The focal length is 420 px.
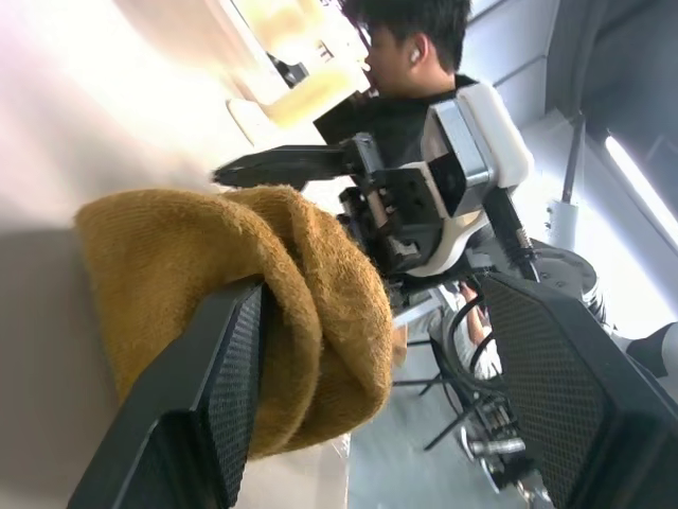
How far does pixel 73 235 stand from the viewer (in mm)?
123

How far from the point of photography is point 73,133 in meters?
0.15

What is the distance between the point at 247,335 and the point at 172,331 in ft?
0.10

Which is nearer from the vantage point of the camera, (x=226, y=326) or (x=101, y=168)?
(x=226, y=326)

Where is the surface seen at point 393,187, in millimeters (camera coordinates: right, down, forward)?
(26, -34, 202)

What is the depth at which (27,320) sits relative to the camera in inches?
3.92

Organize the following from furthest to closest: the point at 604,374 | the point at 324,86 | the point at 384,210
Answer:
the point at 324,86 → the point at 384,210 → the point at 604,374

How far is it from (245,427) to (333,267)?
0.132 feet

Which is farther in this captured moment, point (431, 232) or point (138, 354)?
point (431, 232)

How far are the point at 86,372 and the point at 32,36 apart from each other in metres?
0.14

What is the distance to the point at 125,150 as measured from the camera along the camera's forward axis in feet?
0.58

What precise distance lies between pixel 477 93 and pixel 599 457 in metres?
0.14

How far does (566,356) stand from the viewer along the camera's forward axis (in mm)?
67

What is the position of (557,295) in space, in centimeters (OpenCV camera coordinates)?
(4.2, 0.7, 7.9)

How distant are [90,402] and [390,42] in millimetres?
974

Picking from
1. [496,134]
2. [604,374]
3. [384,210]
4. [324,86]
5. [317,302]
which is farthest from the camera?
[324,86]

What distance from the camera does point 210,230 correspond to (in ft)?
0.36

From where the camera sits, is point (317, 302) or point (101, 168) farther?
point (101, 168)

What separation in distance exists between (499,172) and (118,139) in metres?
0.16

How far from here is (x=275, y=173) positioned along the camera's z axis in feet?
0.68

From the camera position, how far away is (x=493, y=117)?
157mm

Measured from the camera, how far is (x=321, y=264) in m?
0.10

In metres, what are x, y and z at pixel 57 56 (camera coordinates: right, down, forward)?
(-0.118, -0.083, 0.170)
